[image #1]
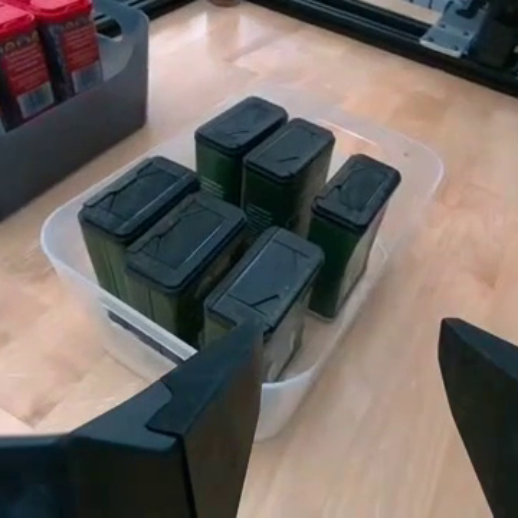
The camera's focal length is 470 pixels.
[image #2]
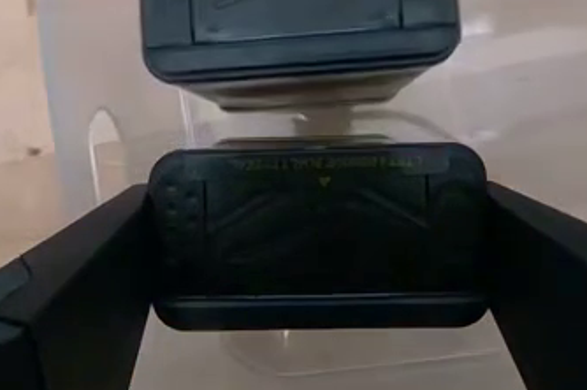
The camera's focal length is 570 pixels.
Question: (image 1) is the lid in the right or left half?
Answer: right

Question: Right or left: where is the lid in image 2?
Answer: left

